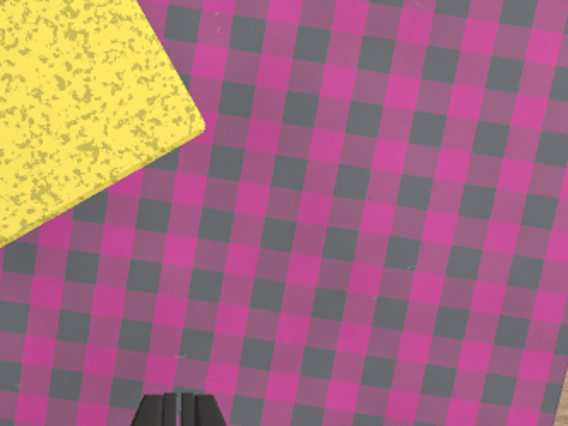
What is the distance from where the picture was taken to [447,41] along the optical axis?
280 millimetres

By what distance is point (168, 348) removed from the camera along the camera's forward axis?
0.288 metres

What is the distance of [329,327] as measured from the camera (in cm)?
29.4

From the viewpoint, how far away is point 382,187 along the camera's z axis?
0.287 m

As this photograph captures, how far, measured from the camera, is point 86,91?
24.3 cm

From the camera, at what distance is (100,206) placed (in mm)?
275

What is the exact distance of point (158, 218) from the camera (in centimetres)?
27.8

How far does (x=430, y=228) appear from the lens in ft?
0.957
